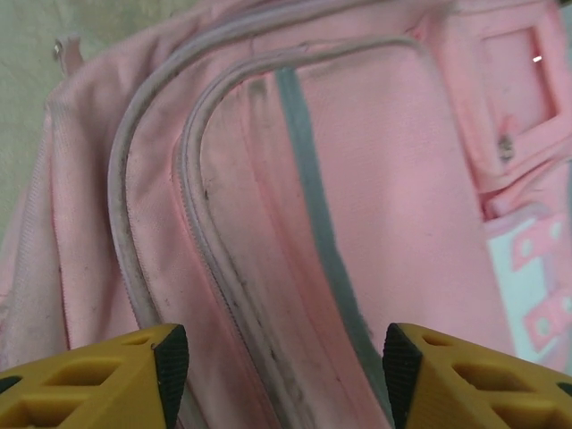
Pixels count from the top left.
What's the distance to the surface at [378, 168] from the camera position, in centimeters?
15.9 centimeters.

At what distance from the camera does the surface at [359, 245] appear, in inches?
6.0 inches.

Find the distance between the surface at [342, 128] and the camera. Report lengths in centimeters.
15.1 centimeters.

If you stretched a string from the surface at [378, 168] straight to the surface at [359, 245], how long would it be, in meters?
0.036 meters.

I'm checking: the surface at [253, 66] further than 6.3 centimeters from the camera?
Yes.

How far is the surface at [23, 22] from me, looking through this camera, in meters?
0.154 meters.

